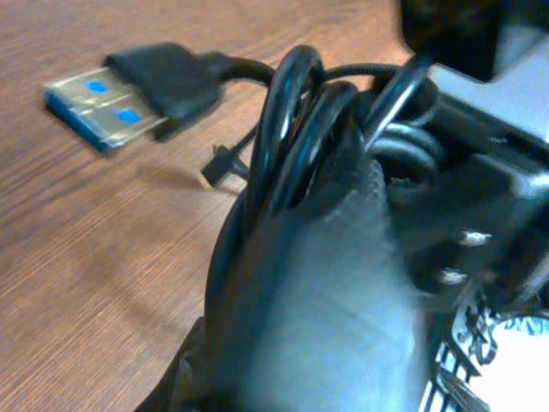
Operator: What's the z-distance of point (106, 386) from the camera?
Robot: Roughly 21.7 cm
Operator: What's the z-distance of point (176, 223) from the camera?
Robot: Roughly 27.4 cm
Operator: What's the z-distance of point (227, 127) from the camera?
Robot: Roughly 32.7 cm
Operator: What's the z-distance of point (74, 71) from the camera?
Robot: Roughly 26.0 cm
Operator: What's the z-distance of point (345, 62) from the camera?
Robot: Roughly 46.6 cm
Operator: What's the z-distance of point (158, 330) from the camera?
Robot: Roughly 24.4 cm
